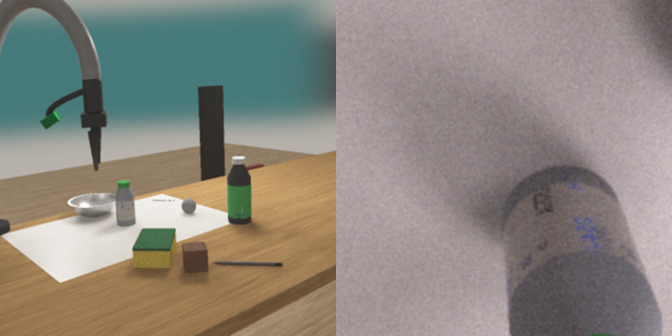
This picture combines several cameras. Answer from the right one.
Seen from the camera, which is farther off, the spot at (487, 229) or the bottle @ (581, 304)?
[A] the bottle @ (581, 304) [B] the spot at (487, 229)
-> [B] the spot at (487, 229)
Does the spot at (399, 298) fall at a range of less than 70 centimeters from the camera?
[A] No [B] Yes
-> [B] Yes
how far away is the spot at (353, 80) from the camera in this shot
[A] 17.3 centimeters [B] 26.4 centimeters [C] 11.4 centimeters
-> [B] 26.4 centimeters
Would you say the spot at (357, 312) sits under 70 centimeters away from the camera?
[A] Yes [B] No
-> [A] Yes
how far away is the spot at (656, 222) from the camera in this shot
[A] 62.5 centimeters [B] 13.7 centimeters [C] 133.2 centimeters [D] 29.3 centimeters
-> [D] 29.3 centimeters
